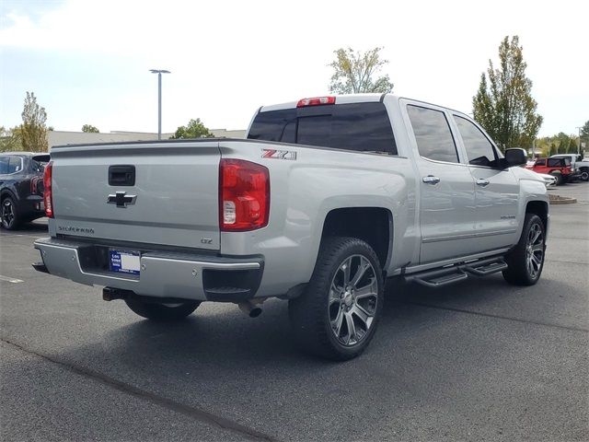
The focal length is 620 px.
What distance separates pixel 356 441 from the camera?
306 centimetres

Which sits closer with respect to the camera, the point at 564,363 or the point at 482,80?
the point at 564,363

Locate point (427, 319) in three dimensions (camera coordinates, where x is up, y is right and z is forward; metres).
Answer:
(-0.88, 1.19, 5.49)

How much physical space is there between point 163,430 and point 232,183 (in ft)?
4.60

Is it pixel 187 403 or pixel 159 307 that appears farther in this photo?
pixel 159 307

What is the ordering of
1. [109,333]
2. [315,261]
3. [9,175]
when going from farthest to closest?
[9,175], [109,333], [315,261]

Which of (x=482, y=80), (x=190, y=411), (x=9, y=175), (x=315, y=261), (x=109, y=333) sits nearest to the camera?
(x=190, y=411)

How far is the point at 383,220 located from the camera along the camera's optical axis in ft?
15.8

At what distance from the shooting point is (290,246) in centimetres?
383

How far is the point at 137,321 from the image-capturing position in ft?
17.6

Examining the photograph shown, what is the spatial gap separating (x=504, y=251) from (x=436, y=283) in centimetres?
188

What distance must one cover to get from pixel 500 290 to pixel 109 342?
4.28 m

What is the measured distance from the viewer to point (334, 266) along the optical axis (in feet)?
13.6

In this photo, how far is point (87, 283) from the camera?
421 cm

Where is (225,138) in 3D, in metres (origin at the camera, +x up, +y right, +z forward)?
(0.49, -0.41, 3.66)

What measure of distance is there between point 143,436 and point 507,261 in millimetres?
5112

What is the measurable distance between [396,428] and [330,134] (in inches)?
117

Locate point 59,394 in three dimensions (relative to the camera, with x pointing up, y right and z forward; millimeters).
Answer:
(-1030, -1396, 3658)

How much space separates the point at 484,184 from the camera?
6.06 meters

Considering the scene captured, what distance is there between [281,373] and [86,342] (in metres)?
1.67

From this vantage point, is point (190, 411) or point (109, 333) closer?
point (190, 411)

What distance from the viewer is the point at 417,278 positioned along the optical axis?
5176mm

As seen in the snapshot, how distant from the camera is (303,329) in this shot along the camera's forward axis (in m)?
4.08
